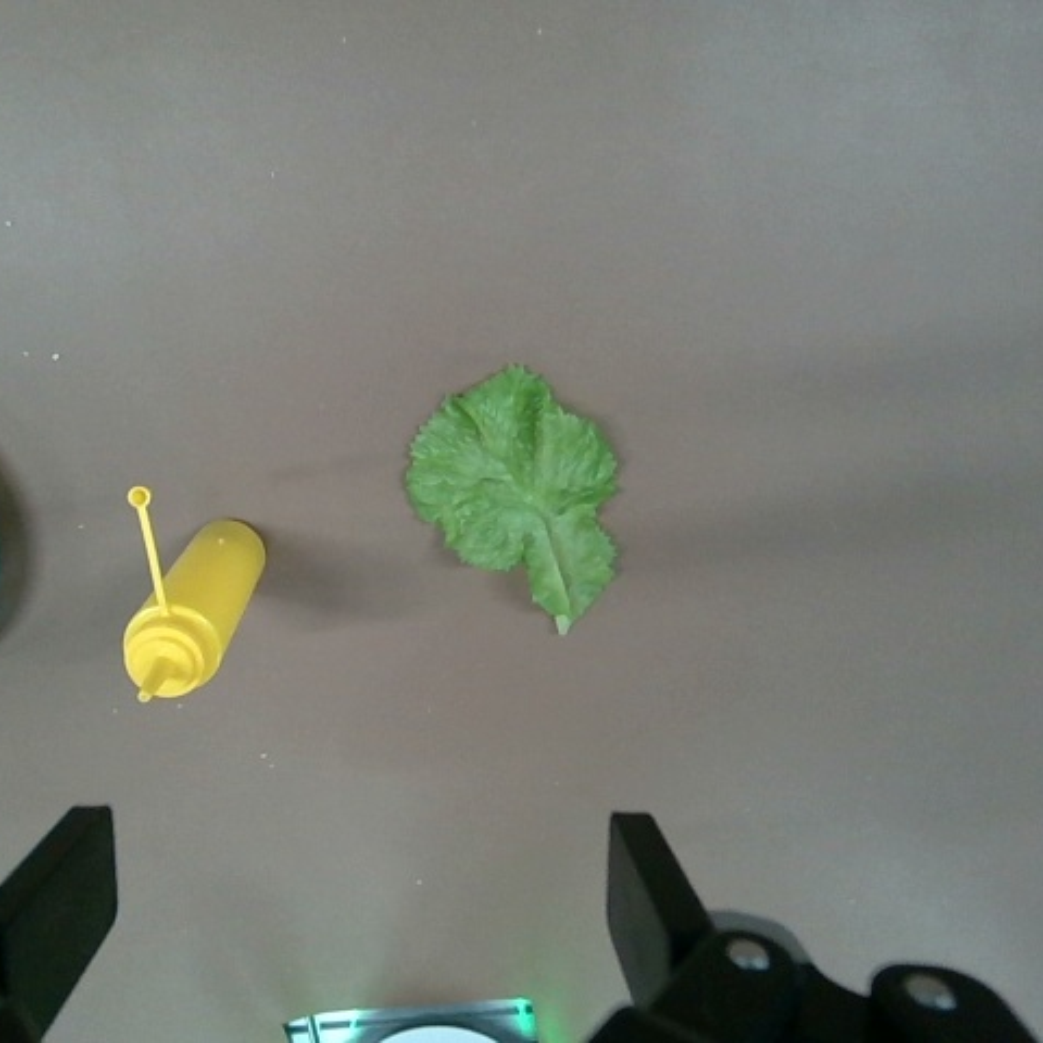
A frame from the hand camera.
Q: Across, is the lettuce leaf bigger than 4 inches?
[a] Yes [b] No
A: a
Q: As seen in the photo, which lies farther from the camera: the lettuce leaf or the yellow squeeze bottle?
[a] the lettuce leaf [b] the yellow squeeze bottle
A: a
